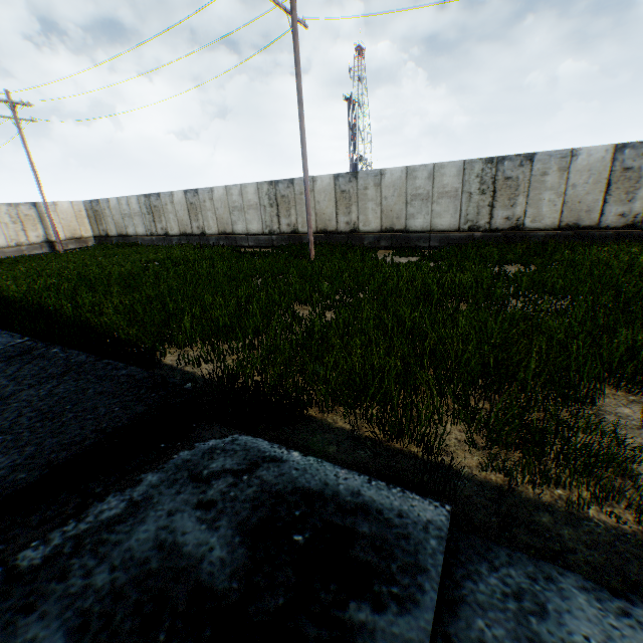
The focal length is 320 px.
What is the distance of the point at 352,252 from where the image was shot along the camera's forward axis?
44.5ft

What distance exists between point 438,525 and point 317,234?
657 inches

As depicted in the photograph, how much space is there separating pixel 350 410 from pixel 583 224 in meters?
13.8

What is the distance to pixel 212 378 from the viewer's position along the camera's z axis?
4996 millimetres

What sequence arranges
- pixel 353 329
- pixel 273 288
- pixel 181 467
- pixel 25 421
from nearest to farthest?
pixel 181 467 < pixel 25 421 < pixel 353 329 < pixel 273 288

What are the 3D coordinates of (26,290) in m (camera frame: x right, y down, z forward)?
(-9.49, -0.99, 10.35)

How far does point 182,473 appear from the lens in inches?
116

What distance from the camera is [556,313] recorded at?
19.6 ft

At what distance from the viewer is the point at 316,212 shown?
17.5m

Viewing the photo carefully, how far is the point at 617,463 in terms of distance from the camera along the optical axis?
298cm

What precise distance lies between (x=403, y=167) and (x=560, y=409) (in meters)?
13.6

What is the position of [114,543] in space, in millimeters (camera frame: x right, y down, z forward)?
(-1415, 1511, 2193)

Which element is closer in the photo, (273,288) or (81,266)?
(273,288)

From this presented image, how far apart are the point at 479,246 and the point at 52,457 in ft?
47.2

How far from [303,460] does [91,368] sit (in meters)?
3.27

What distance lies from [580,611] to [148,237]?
28.1 m

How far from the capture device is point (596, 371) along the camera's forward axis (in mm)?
4152

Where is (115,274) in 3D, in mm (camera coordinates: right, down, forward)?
(-8374, -1895, 13039)

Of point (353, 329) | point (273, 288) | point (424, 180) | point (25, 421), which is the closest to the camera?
point (25, 421)

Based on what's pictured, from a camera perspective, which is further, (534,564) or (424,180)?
(424,180)

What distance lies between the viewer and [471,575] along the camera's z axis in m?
2.23

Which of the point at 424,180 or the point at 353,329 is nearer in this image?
the point at 353,329

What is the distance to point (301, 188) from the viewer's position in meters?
17.4
